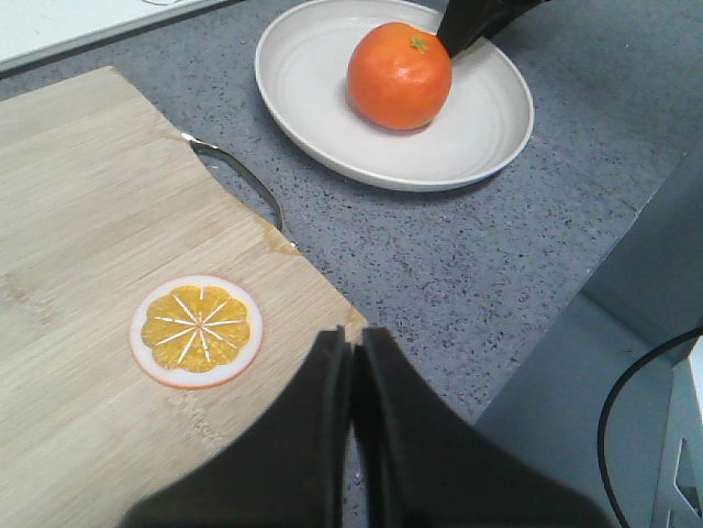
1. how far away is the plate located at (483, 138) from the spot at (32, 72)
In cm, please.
31.2cm
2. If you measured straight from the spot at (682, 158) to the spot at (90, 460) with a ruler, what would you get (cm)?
45.3cm
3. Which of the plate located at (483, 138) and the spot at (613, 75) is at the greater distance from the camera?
The spot at (613, 75)
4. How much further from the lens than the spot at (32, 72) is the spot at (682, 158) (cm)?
7.7cm
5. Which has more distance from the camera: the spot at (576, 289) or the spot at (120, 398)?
The spot at (576, 289)
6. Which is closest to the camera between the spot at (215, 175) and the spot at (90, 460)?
The spot at (90, 460)
